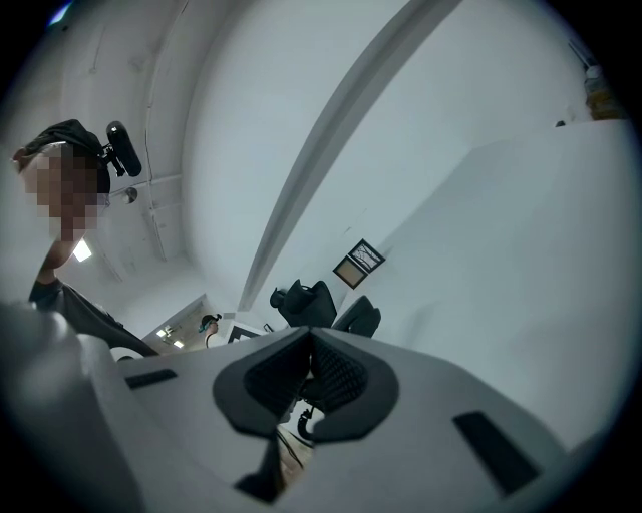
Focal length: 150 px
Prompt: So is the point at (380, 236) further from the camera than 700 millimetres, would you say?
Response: Yep

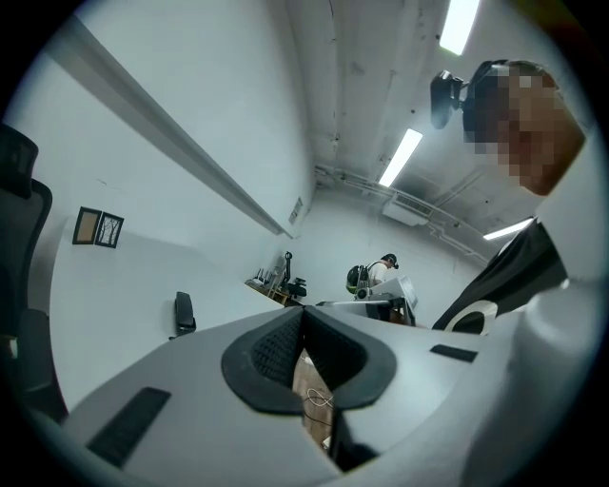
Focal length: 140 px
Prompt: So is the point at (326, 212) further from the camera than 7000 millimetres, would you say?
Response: Nope

